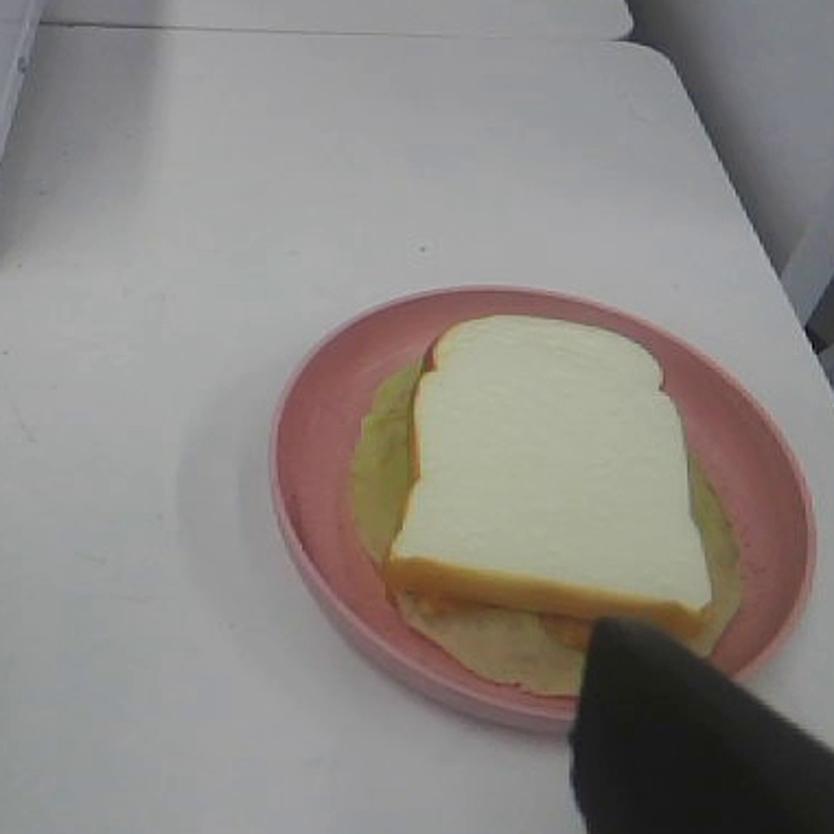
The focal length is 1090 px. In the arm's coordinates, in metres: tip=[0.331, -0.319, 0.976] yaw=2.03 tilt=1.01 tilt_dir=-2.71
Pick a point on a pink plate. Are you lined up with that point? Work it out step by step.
Pink plate: at (322, 406)
Where the gripper would land if it went straight down: below the image
Error right in the image ≈ 0.040 m
Error up in the image ≈ 0.232 m
Image right, in the arm's axes = (cos(yaw), sin(yaw)) = (cos(2.03), sin(2.03)) = (-0.443, 0.896)
Image up, in the arm's axes = (-sin(yaw), cos(yaw)) = (-0.896, -0.443)
Move = error right × image right + error up × image up = 0.040 × (-0.443, 0.896) + 0.232 × (-0.896, -0.443) = (-0.226, -0.067) m
Goal = tip + move = (0.331, -0.319) + (-0.226, -0.067) = (0.105, -0.386) m
Distance to move = √((-0.226)² + (-0.067)²) = 0.236 m
Lined up (within 0.02 m)? 0.236 ≥ 0.02, so no
